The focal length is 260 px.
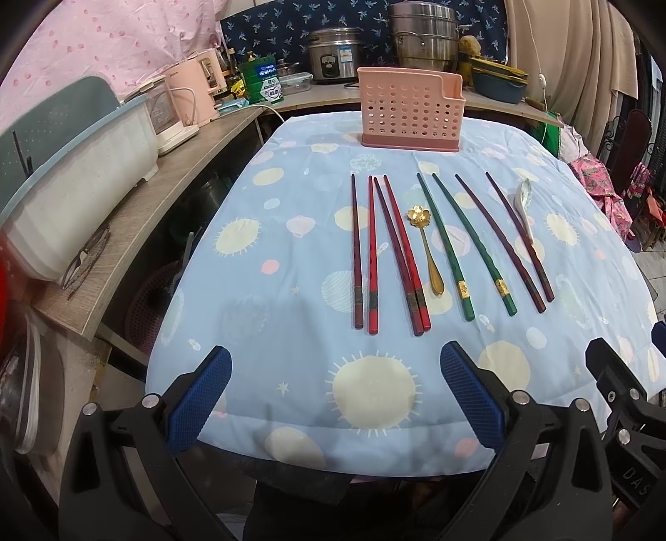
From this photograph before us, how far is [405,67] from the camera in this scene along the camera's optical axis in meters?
0.739

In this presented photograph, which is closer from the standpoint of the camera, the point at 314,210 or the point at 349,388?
the point at 349,388

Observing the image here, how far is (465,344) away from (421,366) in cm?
4.3

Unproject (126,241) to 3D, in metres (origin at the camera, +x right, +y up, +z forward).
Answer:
(-0.293, 0.040, 0.273)

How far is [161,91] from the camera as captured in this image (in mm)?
480

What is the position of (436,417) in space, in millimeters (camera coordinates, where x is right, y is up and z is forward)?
(76, -110, 157)

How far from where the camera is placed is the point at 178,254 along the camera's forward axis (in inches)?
25.58

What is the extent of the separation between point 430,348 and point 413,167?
28.5 cm

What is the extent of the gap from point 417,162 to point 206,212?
1.868 feet

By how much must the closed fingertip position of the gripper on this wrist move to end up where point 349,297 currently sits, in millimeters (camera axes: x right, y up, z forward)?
(15, 9, 104)

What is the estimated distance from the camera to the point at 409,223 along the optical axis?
11.35 inches

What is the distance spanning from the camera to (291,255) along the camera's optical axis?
0.275 metres

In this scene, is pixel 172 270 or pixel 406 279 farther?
pixel 172 270

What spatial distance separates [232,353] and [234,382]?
2.7 cm

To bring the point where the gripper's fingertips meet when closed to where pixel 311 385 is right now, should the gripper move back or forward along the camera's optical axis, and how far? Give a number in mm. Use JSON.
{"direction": "forward", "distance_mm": 56}

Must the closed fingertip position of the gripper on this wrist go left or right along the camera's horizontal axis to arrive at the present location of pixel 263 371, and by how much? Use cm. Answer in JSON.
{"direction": "left", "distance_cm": 5.9}

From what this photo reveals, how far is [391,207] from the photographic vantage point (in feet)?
1.014

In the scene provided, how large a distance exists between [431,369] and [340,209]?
0.708 ft

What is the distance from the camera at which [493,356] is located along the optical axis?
176mm

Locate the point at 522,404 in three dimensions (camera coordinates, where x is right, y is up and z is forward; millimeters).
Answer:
(61, -43, 57)

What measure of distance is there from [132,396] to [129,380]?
0.028 metres

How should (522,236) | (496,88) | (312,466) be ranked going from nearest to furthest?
(312,466)
(522,236)
(496,88)

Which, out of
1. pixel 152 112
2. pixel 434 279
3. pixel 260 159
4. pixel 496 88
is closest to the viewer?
pixel 434 279

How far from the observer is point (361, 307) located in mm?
224

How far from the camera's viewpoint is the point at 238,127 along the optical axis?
525mm

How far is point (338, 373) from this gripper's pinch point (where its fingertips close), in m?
0.075

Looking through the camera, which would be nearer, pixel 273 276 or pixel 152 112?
pixel 273 276
